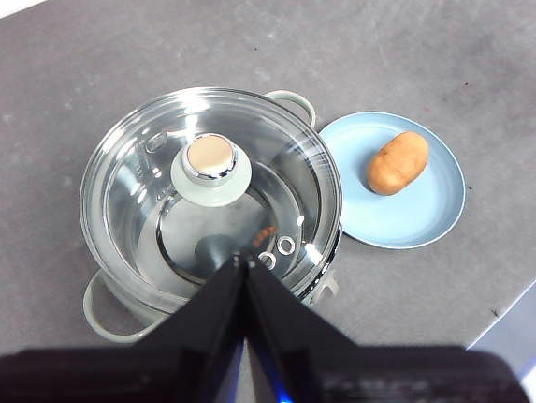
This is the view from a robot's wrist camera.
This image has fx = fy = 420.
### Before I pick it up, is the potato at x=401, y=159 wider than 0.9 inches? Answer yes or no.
yes

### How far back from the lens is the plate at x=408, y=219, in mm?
531 millimetres

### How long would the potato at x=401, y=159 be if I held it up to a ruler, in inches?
3.6 inches

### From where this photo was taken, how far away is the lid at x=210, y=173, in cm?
34.6 centimetres

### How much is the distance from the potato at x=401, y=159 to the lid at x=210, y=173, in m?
0.276 metres

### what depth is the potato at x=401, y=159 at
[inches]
20.3 inches

